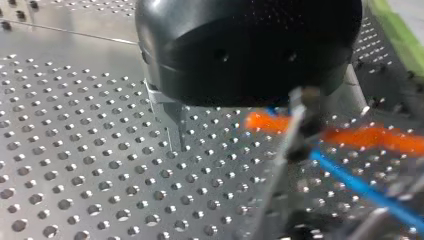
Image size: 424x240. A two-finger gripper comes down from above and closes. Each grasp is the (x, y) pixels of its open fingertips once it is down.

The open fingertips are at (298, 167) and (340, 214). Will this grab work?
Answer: Yes

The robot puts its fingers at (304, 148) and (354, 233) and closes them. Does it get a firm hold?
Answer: Yes

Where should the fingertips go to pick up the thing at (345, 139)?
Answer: [[301, 159], [342, 218]]

